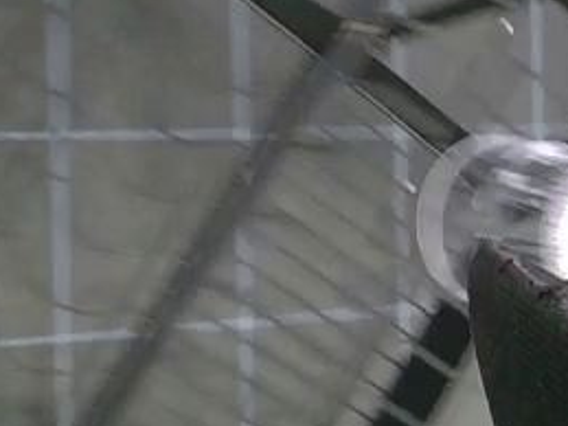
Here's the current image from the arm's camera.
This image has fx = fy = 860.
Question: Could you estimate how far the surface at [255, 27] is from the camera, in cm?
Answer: 49.5 cm

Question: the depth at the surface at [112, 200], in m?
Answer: 0.468 m

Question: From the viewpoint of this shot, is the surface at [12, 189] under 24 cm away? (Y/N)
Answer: N

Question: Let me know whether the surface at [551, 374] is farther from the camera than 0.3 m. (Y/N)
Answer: N

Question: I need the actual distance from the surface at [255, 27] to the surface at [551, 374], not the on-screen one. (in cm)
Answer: 40.6 cm

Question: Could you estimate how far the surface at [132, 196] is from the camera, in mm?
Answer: 472 mm

